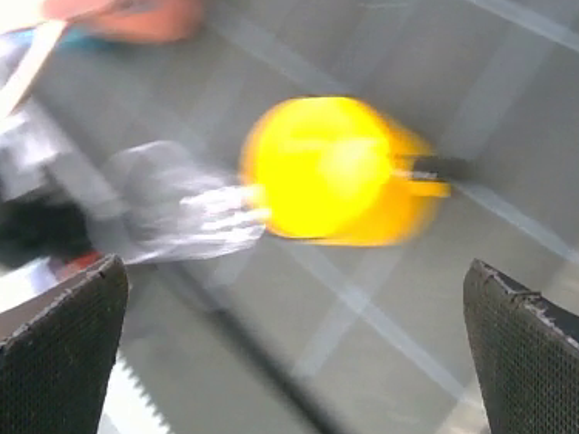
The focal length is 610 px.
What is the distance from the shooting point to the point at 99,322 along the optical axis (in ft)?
0.423

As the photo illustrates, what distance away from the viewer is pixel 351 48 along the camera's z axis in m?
0.448

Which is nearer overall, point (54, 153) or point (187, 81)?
point (187, 81)

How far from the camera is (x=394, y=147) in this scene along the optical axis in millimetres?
336

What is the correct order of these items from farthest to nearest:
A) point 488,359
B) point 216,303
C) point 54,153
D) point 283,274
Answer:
point 54,153
point 216,303
point 283,274
point 488,359

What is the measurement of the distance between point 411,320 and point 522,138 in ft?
0.447

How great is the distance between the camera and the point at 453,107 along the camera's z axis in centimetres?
39.6

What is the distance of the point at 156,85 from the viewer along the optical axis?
1.866 ft

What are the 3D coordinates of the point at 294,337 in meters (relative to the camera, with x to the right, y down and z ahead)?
(0.004, 0.089, 0.450)

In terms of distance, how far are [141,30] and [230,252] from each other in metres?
0.210

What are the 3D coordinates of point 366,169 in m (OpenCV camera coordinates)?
(0.043, -0.027, 0.335)

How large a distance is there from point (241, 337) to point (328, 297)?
8.6cm

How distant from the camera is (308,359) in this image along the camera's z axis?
44.1cm

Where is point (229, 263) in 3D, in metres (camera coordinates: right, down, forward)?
(-0.049, 0.037, 0.494)

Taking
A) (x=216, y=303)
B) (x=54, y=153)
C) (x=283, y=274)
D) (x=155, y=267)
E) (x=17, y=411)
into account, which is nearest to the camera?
(x=17, y=411)

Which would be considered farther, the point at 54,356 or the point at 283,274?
the point at 283,274

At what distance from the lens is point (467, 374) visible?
373mm

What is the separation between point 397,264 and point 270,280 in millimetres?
107

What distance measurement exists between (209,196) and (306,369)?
165mm

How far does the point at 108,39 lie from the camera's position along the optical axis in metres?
0.621

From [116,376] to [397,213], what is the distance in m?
0.321

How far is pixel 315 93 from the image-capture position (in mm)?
463

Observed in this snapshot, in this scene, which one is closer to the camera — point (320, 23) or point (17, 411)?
point (17, 411)
